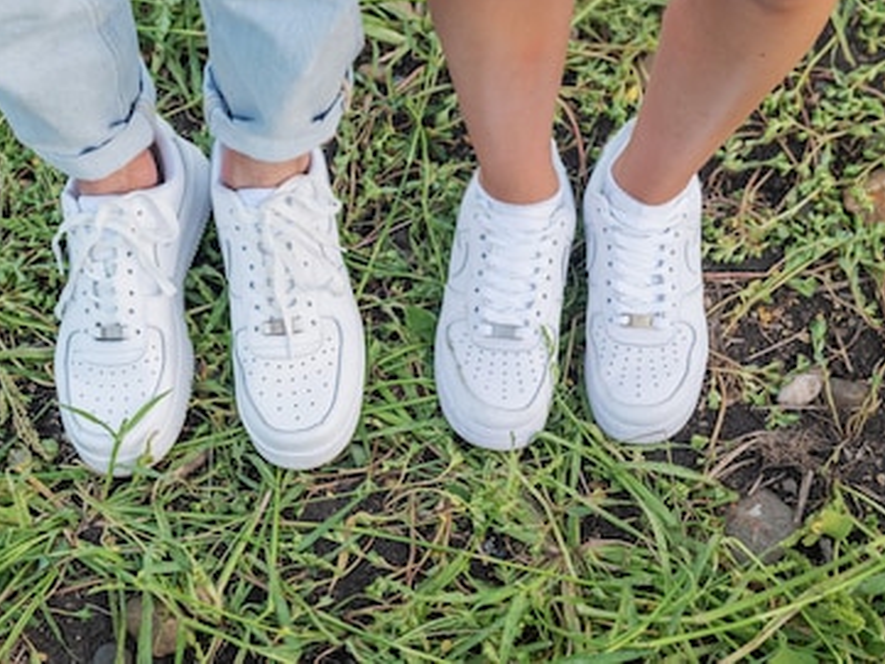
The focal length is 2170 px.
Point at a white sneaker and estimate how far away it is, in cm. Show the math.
Pixel: (128, 312)
Endpoints: (106, 471), (158, 121)
Size in pixels = √((158 − 106)² + (471 − 121)²) = 354 px
Actual size ≈ 26.0 cm
Distance = focal length × actual size / size in pixels = 2170 × 26.0 / 354 = 159.4 cm
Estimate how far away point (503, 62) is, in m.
1.400
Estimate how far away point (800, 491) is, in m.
1.574
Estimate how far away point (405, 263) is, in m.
1.685
